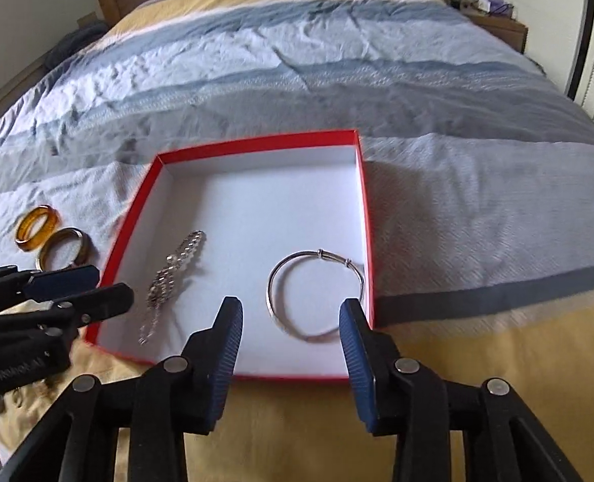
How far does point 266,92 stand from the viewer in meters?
0.424

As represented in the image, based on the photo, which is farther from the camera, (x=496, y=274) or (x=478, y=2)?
(x=478, y=2)

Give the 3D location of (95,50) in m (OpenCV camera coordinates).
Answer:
(-0.893, -0.835, 0.979)

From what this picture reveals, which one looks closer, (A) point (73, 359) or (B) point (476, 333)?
(B) point (476, 333)

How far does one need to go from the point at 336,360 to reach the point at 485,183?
0.216 meters

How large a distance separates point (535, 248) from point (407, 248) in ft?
0.399

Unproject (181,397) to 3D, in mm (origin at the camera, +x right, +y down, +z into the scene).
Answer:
(-30, 41, 70)

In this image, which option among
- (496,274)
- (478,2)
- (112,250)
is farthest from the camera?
(478,2)

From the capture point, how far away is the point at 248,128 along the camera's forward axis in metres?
0.366

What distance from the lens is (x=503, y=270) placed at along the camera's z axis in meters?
0.207

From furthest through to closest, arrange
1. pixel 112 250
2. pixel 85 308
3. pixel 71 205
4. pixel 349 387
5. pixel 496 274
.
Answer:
pixel 71 205 > pixel 112 250 > pixel 496 274 > pixel 349 387 > pixel 85 308

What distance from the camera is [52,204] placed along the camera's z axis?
0.338 metres

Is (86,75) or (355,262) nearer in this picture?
(355,262)

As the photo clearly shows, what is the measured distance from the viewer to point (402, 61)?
1.497 ft

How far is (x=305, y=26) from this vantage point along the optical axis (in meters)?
0.639

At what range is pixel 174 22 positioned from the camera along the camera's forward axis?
943 mm

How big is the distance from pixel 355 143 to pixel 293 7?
856 millimetres

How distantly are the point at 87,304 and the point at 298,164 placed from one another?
0.725ft

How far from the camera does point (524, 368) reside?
0.161 meters

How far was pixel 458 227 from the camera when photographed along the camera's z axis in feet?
0.774

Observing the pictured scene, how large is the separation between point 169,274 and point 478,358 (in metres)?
0.248

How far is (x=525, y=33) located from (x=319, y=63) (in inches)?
56.60

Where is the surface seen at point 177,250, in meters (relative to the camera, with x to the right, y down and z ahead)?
(-0.106, 0.009, 0.264)
